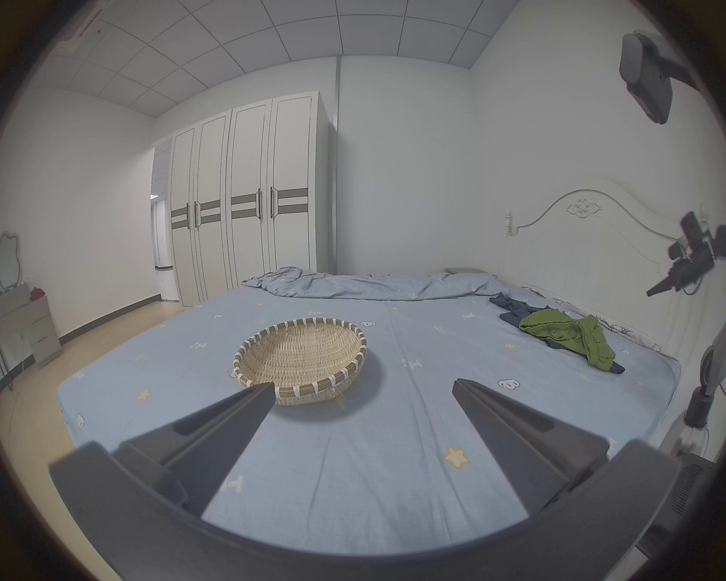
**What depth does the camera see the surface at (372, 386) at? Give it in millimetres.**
375 millimetres

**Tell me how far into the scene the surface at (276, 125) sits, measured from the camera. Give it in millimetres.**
1169 millimetres

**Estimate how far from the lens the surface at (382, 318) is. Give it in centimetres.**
71.6 centimetres

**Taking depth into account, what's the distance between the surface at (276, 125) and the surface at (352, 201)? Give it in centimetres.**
95.9 centimetres

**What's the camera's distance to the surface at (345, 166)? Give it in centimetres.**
171.3 centimetres

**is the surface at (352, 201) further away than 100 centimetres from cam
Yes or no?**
yes

